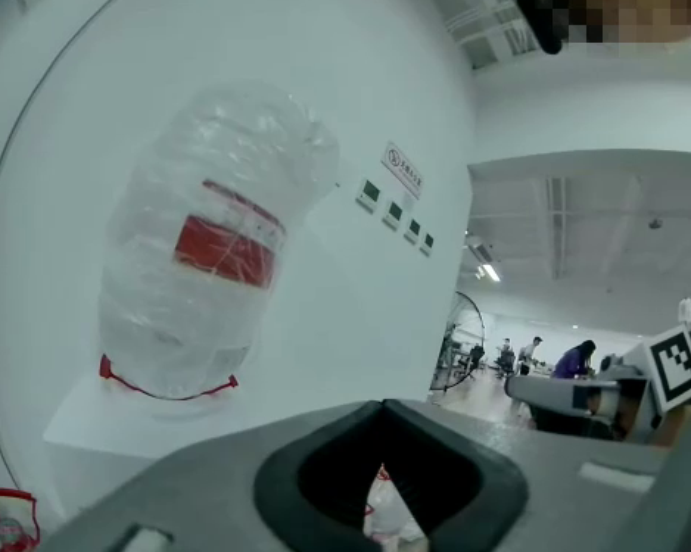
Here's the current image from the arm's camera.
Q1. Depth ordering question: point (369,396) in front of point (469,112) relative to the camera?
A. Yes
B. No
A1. A

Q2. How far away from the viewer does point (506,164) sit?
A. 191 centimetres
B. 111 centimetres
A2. B

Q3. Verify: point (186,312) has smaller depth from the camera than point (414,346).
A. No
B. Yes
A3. B

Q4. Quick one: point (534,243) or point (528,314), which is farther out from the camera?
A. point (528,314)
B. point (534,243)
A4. A

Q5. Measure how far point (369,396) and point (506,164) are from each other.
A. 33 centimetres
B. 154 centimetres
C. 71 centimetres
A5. B

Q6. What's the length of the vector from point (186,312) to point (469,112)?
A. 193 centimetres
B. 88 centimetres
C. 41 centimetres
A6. A

